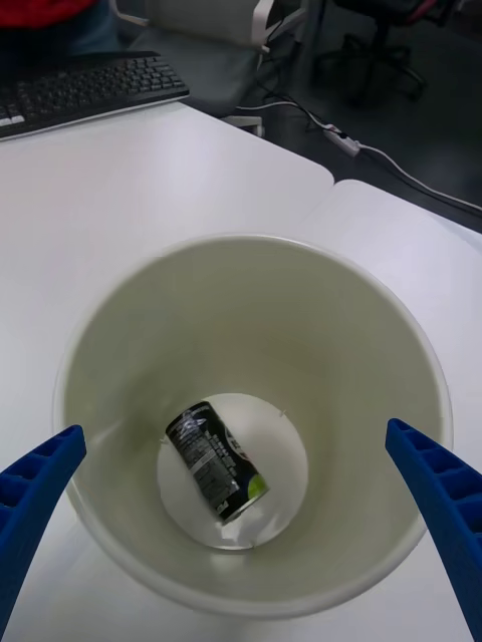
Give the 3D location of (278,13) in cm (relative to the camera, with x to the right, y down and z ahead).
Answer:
(22.6, -179.0, 225.5)

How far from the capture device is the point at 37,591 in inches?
13.32

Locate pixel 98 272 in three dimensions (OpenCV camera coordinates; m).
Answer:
(-0.182, -0.066, 0.511)

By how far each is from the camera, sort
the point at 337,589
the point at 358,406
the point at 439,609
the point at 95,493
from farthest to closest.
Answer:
the point at 439,609 → the point at 358,406 → the point at 95,493 → the point at 337,589

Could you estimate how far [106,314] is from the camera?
230 millimetres

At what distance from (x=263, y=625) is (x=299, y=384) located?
0.680ft

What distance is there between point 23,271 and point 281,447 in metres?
0.389

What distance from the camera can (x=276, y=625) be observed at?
0.335 m

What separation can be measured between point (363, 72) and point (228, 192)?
7.578 ft

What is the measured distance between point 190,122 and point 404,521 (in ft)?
2.274

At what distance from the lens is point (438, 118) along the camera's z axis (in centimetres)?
214.4

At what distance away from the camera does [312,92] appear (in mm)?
2253

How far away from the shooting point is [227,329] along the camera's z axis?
325 mm

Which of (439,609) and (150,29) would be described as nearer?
(439,609)

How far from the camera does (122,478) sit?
25.9 cm

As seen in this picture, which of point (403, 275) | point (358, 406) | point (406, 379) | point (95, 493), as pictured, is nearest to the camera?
point (95, 493)

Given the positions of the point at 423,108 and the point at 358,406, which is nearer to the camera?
the point at 358,406

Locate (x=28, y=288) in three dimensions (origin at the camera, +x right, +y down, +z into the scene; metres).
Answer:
(-0.264, -0.044, 0.492)

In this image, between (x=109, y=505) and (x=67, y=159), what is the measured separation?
58.1 centimetres

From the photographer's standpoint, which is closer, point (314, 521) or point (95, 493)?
point (95, 493)

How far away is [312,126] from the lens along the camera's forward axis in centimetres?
209.4

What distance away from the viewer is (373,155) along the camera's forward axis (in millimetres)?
1986

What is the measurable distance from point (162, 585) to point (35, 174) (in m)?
0.619
